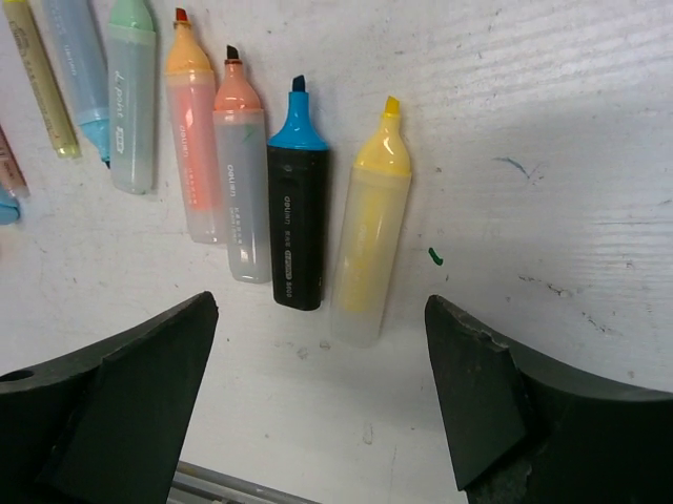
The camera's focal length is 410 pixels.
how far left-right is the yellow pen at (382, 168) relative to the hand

Right: 2.3 centimetres.

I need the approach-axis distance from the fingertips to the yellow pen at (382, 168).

4.0 centimetres.

